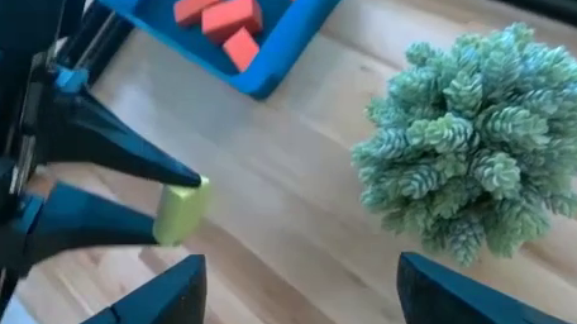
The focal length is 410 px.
Query: is the orange-red block at column 235, row 14 thinner than 3 in across
(yes/no)
Result: yes
Query: Depth estimate for the solid red cube at column 241, row 47, please.
Result: 17 in
Query: What is the Euclidean distance between the orange-red block at column 235, row 14 and the yellow-green block at column 185, row 200?
Result: 12 in
Query: wondering how long the orange-red block at column 235, row 14 is
Result: 3 in
Query: Find which of the yellow-green block at column 185, row 200 and the orange-red block at column 235, row 14 lies farther from the camera.
Result: the orange-red block
